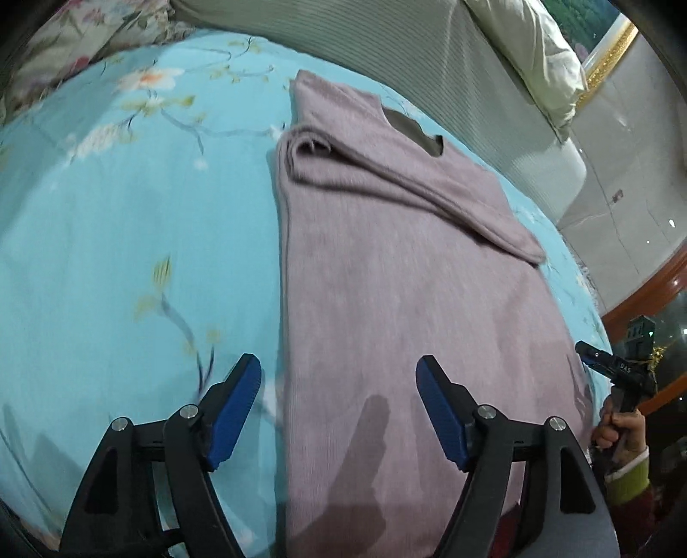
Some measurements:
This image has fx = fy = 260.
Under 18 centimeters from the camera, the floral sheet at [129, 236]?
Yes.

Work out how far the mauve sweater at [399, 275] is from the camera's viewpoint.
18.7 centimeters.

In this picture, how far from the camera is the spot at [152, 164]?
13.9 centimeters.

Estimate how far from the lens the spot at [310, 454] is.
9.9 centimeters.

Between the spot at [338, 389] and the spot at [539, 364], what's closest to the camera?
The spot at [338, 389].

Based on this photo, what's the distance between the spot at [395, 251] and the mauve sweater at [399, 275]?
2.3 centimeters.

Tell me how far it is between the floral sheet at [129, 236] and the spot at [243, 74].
30.1 centimeters.

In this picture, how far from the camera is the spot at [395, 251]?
20.0 centimeters.

